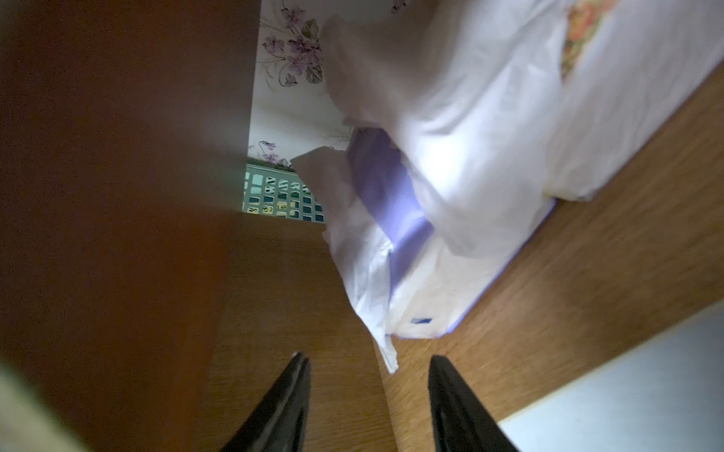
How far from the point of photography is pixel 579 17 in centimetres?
7.2

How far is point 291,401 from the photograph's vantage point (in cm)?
7.7

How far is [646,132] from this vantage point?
8.6 centimetres

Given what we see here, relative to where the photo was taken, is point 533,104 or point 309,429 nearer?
point 533,104

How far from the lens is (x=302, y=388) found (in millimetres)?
88

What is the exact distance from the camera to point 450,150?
0.290ft

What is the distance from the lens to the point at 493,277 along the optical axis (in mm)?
136

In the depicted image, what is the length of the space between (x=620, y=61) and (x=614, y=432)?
12.5 cm

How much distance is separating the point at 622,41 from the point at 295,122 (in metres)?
0.381

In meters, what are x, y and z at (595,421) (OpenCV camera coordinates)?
(0.095, 0.075, 0.103)

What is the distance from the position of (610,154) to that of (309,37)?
0.323 metres

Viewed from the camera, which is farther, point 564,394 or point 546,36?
point 564,394

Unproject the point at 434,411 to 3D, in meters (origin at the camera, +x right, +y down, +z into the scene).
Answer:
(0.026, 0.062, 0.090)

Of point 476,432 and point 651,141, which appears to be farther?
point 651,141

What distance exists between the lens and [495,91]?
8.1 centimetres

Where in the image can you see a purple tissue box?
(391, 188)

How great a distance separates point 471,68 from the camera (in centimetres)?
8.2

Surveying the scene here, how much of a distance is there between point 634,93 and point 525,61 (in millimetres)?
40
